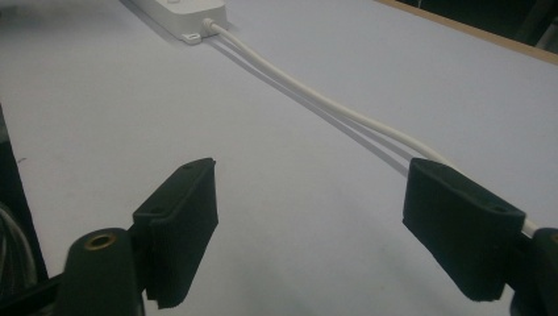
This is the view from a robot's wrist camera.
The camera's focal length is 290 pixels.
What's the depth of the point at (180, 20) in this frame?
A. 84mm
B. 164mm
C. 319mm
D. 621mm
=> C
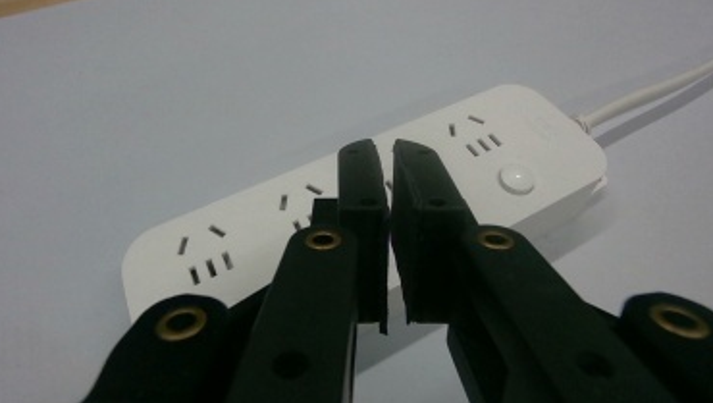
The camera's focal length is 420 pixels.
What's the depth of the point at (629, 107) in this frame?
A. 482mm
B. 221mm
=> B
